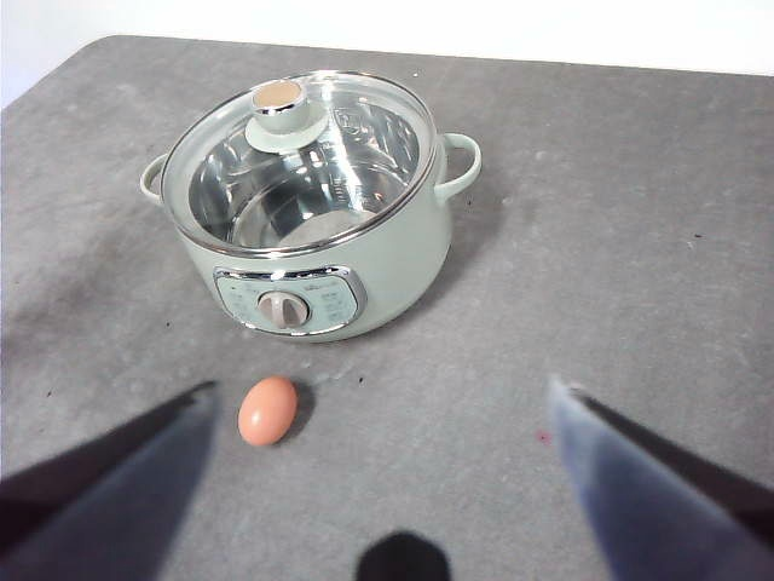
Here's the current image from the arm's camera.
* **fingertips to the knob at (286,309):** 0.30 m
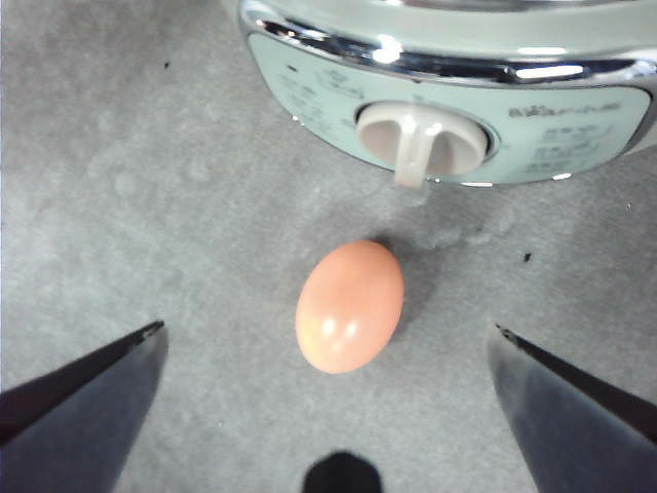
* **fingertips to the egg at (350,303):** 0.05 m
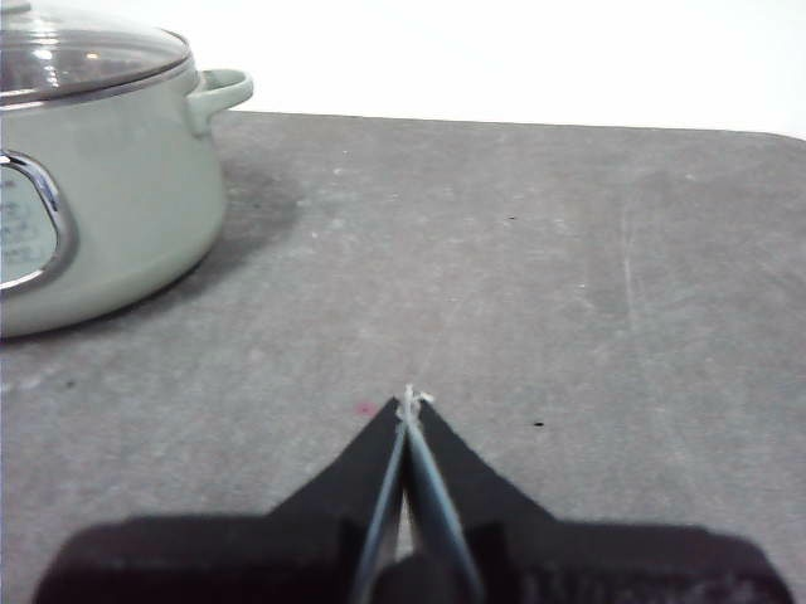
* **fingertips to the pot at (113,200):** 0.25 m
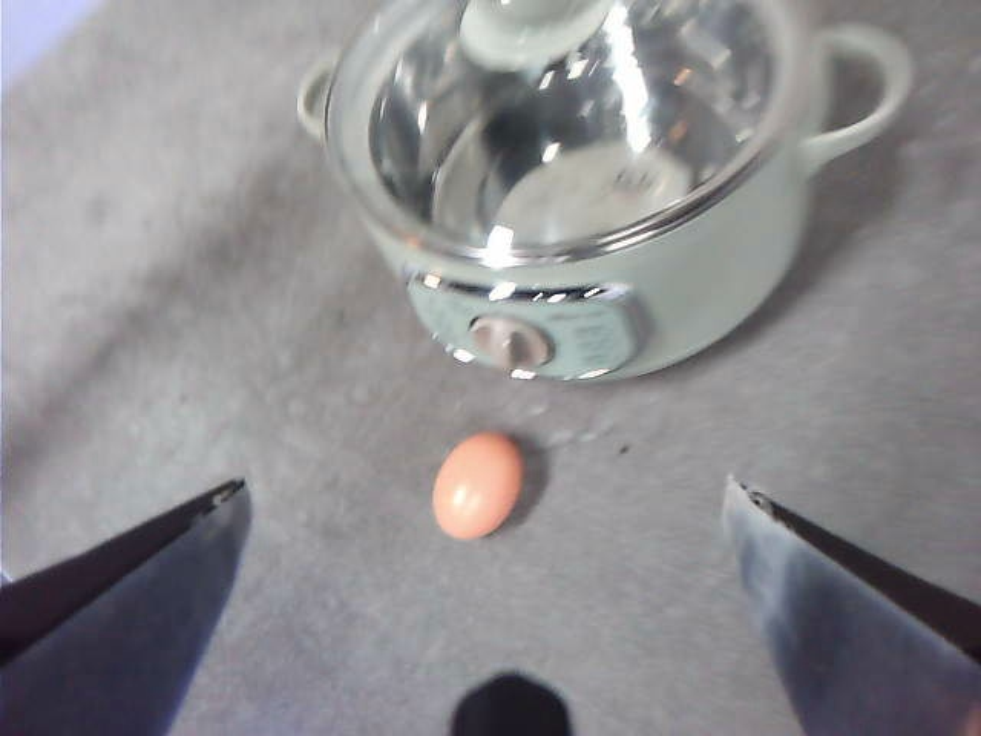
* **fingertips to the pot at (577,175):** 0.35 m
